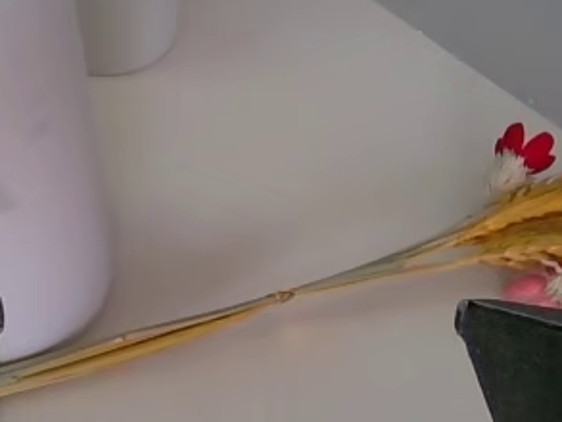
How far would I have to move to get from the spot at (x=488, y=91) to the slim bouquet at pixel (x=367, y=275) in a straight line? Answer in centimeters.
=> 16.8 centimeters
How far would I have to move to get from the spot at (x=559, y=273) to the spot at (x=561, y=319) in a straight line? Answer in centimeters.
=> 21.5 centimeters
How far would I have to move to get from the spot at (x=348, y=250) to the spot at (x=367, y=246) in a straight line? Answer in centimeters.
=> 0.9 centimeters
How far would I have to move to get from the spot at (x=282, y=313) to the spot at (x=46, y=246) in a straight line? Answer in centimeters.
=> 11.3 centimeters
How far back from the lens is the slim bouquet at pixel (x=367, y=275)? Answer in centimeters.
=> 29.5 centimeters
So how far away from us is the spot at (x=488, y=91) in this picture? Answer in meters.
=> 0.418 meters
